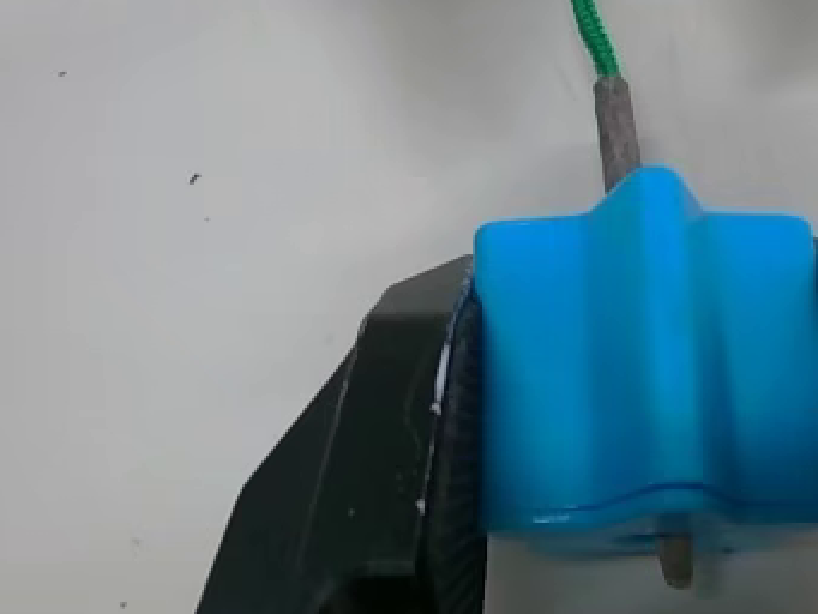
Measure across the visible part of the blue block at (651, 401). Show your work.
True span ≈ 2.9 cm
Edges: (625, 180), (666, 528)
Span in pixels = √((666 - 625)² + (528 - 180)²) = 350 px
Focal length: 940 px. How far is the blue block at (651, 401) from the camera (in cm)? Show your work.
Distance from the camera = focal length · true span / span in pixels = 940 · 2.9 / 350 = 7.8 cm
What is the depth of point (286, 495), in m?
0.063
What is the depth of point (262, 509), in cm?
6.3
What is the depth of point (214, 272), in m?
0.113
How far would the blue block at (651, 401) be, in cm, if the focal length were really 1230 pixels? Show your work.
Distance from the camera = focal length · true span / span in pixels = 1230 · 2.9 / 350 = 10.2 cm
